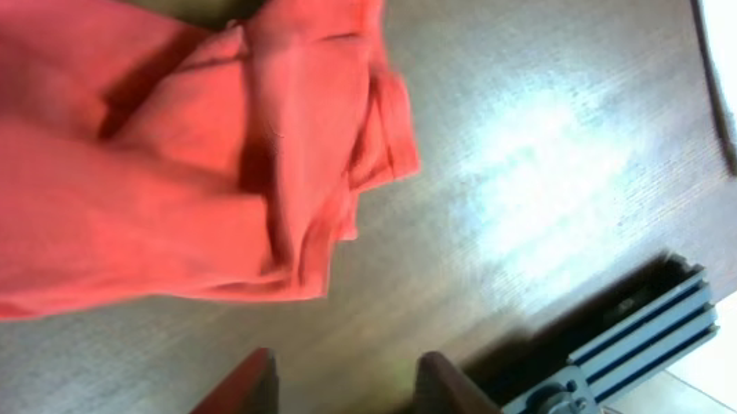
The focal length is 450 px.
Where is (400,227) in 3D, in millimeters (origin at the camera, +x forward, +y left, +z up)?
(245, -17, -11)

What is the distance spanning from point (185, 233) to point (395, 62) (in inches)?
4.96

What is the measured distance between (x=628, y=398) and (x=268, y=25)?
0.343m

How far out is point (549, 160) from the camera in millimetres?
254

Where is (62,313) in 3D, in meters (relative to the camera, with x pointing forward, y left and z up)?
(0.216, 0.154, -0.054)

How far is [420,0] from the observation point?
21.1 centimetres

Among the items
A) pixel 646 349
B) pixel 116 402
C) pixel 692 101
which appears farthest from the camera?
pixel 646 349

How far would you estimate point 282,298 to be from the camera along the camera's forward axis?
0.764 ft

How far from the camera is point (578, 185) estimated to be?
0.264 m

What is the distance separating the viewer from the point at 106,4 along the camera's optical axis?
0.178 metres

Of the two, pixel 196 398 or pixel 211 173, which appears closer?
pixel 211 173

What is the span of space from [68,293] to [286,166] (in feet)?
0.369

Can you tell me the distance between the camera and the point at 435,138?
234 millimetres

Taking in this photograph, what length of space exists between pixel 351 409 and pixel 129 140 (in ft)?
0.662

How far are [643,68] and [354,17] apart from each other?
0.544ft

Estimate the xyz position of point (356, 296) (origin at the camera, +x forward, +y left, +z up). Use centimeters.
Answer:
(25.3, 0.7, -5.0)

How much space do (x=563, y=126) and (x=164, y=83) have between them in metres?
0.203

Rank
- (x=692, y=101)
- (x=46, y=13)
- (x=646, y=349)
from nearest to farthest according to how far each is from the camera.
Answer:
(x=46, y=13), (x=692, y=101), (x=646, y=349)

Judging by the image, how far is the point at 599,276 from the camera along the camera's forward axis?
290 mm

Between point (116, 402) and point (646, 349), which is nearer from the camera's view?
point (116, 402)

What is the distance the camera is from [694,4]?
0.245 m

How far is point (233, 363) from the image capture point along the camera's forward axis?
24.8 cm

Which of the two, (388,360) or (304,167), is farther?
(388,360)
